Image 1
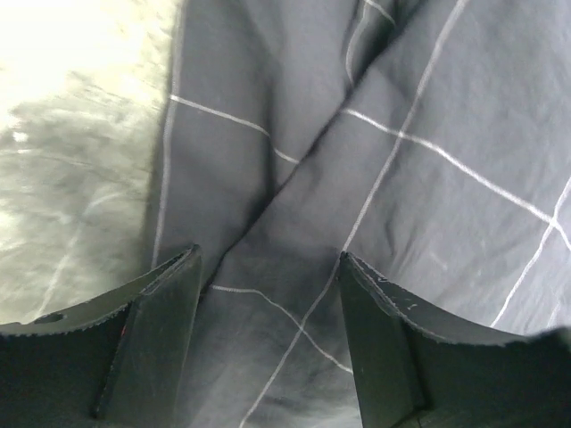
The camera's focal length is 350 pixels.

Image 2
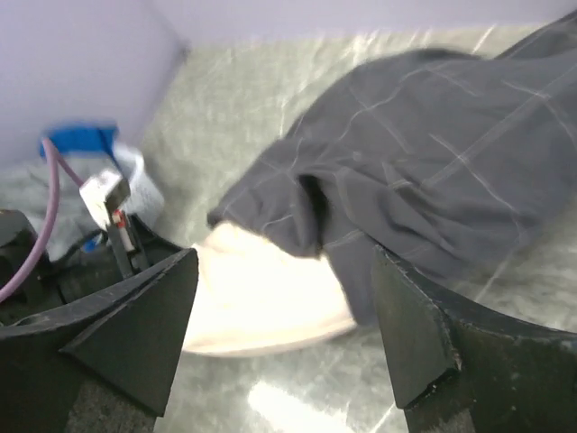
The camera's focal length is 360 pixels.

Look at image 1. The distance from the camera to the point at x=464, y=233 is 15.4 centimetres.
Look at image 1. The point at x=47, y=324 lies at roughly 7.0 centimetres from the camera.
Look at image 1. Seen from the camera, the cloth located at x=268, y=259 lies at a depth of 15.2 centimetres.
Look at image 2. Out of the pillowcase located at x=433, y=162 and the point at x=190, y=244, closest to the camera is the pillowcase located at x=433, y=162.
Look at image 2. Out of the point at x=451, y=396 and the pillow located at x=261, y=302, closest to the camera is the point at x=451, y=396.
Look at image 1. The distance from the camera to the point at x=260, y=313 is 15.7 centimetres.
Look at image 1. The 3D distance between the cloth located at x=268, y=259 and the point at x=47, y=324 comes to 9.2 centimetres.
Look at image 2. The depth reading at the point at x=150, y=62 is 79.9 centimetres.
